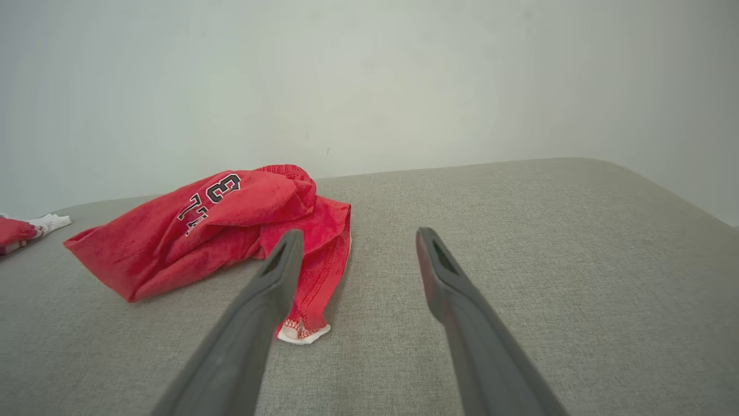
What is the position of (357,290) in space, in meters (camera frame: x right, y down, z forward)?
(-0.009, 0.069, 0.231)

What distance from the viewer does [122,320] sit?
23.0 cm

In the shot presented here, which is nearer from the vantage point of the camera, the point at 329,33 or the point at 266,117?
the point at 329,33

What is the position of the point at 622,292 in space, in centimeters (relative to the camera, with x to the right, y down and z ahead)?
(19.2, 6.5, 20.7)

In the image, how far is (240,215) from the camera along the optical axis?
23.0 centimetres

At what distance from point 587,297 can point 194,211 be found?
12.67 inches

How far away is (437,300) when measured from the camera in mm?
83

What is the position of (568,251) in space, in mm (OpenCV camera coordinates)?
(177, 40, 247)

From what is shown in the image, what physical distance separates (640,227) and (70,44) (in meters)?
0.958

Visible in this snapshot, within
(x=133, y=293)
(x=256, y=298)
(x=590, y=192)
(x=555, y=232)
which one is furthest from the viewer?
(x=590, y=192)

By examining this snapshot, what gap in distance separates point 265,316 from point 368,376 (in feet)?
0.424

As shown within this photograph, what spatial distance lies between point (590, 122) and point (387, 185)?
1.459 ft

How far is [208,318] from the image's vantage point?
0.733 feet

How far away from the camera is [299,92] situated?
54.6 centimetres

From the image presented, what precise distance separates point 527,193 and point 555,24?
1.120 feet

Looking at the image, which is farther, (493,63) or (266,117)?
(266,117)

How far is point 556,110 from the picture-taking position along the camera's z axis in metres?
0.530

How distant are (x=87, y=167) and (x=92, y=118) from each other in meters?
0.136

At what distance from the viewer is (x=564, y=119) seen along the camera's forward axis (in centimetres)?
53.7

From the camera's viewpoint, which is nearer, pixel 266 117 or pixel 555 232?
pixel 555 232

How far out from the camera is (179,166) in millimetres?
639

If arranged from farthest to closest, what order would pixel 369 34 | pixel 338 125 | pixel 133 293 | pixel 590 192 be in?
pixel 338 125, pixel 369 34, pixel 590 192, pixel 133 293

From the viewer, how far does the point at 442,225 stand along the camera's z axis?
0.293 metres
